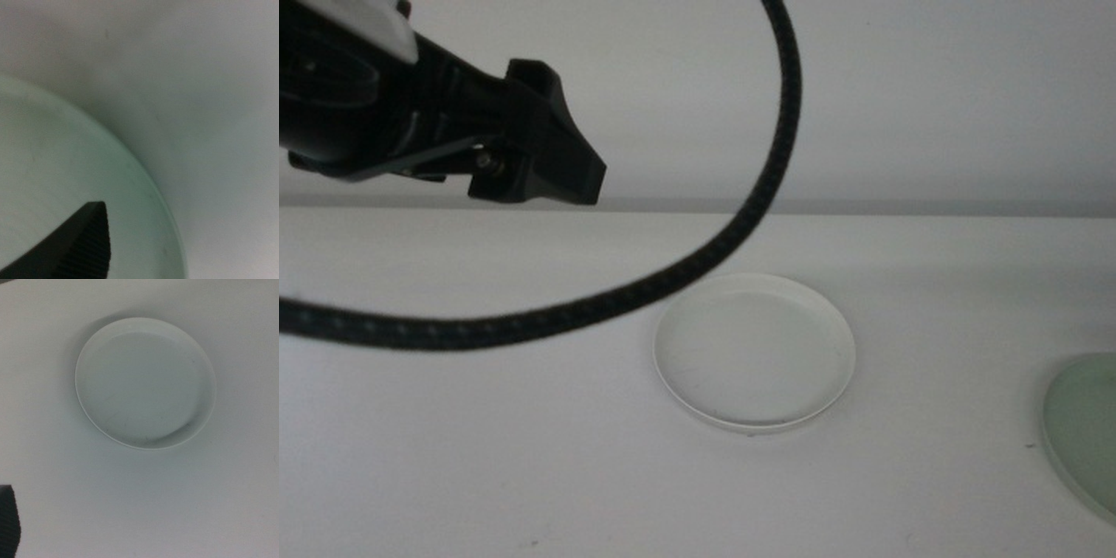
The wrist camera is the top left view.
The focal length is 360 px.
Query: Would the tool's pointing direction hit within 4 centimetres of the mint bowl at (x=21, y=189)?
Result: No.
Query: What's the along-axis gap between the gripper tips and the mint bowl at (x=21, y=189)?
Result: Around 2.4 inches forward.
